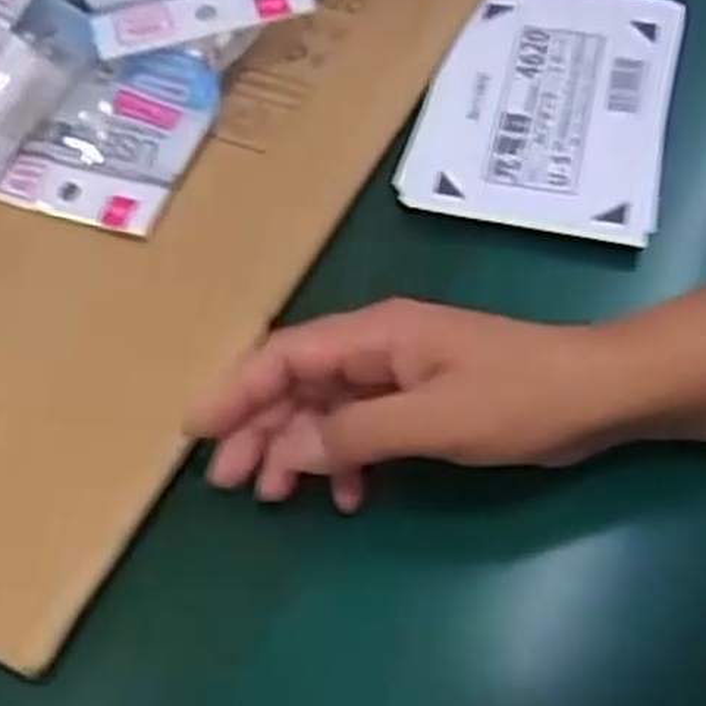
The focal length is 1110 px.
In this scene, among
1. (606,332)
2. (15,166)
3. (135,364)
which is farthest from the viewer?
(15,166)

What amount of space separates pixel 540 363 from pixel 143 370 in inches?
6.72

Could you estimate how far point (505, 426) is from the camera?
37.2 cm

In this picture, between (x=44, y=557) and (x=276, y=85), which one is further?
(x=276, y=85)

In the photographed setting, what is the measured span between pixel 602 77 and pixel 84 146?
0.791 ft

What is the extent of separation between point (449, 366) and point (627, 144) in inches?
7.19

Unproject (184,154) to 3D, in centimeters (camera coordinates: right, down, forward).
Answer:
(-7.4, -8.7, 49.1)

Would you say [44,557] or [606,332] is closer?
[606,332]

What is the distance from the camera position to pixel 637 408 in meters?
0.380

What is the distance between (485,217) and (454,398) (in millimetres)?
136

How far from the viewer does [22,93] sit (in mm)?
505

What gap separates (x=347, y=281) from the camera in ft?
1.615

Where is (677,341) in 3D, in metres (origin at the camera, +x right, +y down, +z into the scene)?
(0.114, -0.004, 0.390)

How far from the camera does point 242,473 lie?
1.354 ft

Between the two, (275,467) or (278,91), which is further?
(278,91)

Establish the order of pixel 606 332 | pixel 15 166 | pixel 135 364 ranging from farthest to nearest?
pixel 15 166 > pixel 135 364 > pixel 606 332

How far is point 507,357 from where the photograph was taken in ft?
1.242

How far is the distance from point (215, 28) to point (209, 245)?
0.102 metres

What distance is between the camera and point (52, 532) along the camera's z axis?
0.468 metres

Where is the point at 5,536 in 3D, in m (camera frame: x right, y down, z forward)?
(-0.145, 0.077, 0.466)

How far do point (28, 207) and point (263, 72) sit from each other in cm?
12.7

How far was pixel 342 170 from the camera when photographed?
50.1cm

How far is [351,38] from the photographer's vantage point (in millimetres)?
543
